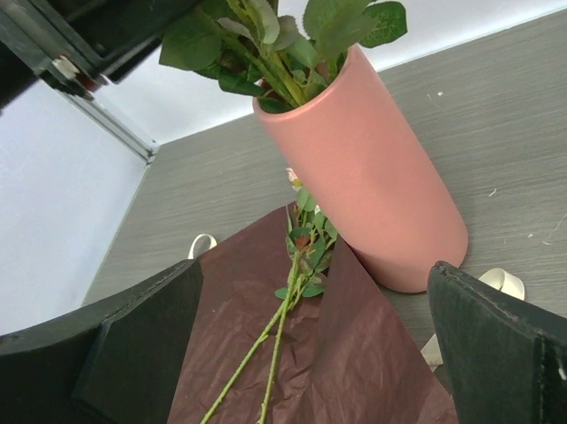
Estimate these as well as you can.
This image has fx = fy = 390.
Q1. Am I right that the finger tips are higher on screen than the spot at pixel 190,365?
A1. yes

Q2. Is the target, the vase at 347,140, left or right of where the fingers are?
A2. right

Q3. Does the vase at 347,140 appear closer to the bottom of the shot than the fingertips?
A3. no

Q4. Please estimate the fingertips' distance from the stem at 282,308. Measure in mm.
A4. 381 millimeters

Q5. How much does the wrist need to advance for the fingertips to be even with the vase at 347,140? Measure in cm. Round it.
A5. 14 centimeters

